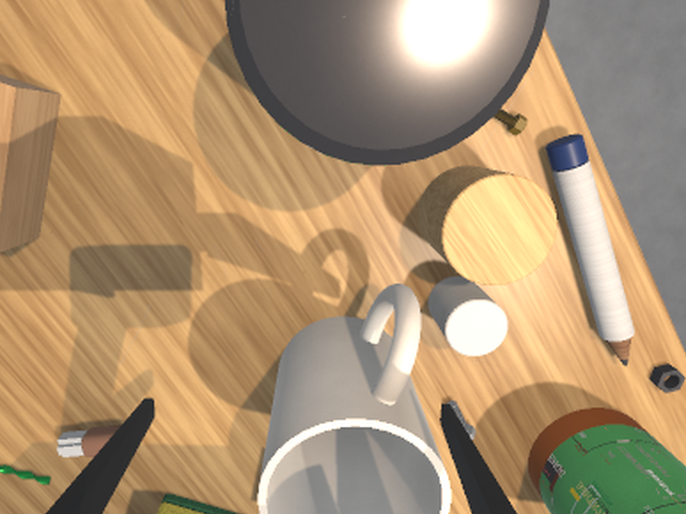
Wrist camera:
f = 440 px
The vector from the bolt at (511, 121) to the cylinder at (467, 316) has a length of 92 millimeters.
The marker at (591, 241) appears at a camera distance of 218 millimeters.
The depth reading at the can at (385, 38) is 100 millimeters.
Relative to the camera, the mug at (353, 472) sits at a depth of 219 millimeters.
